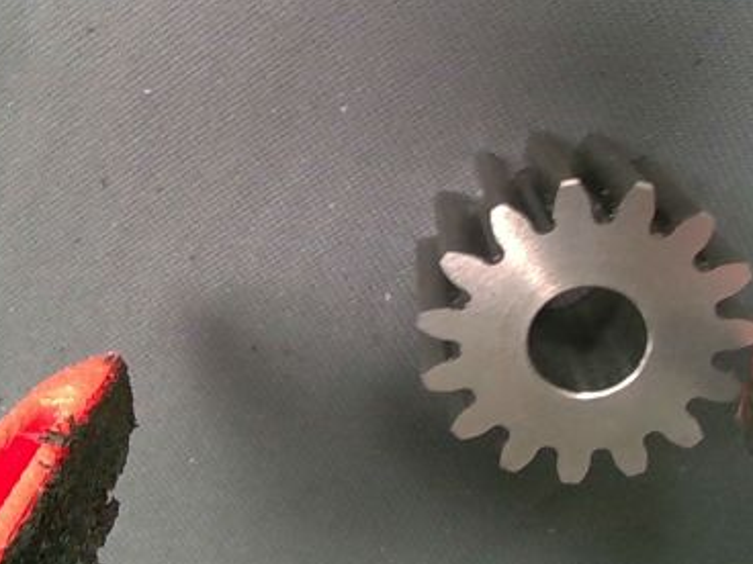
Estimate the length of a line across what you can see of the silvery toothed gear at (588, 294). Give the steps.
Actual size ≈ 4.1 cm
Opposite edges: (486, 432), (669, 188)
Size in the image = sqrt((669 - 486)^2 + (432 - 188)^2) = 305 px
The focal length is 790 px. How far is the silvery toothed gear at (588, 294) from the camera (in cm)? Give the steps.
Distance = focal length * actual size / size in the image = 790 * 4.1 / 305 = 10.6 cm
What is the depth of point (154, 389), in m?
0.13
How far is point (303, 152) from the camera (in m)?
0.12
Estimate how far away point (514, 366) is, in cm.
9.9
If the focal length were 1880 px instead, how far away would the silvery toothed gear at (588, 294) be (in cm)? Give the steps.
Distance = focal length * actual size / size in the image = 1880 * 4.1 / 305 = 25.3 cm
